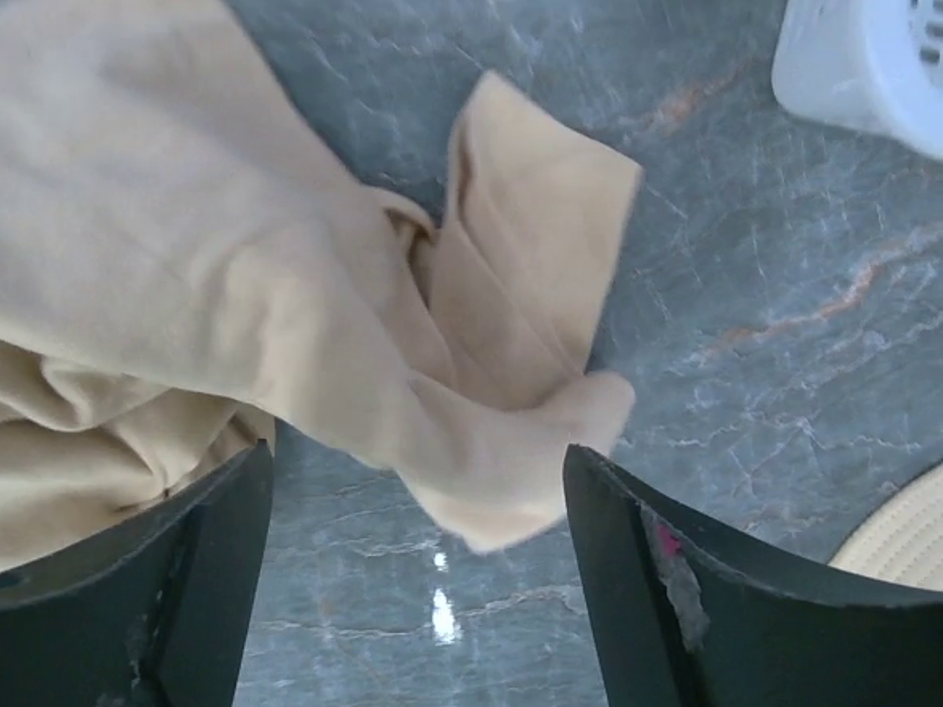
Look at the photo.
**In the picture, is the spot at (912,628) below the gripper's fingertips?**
yes

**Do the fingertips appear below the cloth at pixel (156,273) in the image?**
yes

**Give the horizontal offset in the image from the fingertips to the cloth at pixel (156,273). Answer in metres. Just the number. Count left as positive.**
0.087

